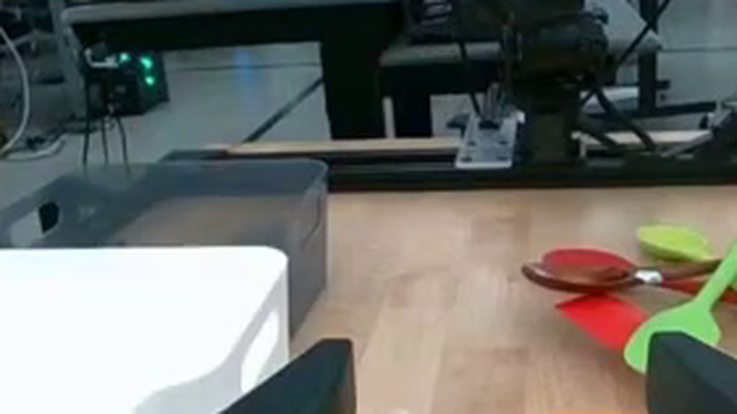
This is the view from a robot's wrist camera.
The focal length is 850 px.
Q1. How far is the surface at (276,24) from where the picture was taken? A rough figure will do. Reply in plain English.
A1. Along the camera's viewing axis, the surface at (276,24) is 110 centimetres out.

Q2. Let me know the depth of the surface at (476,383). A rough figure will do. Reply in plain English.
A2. The range from the camera to the surface at (476,383) is 45 centimetres.

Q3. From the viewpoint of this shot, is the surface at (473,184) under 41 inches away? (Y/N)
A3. Y

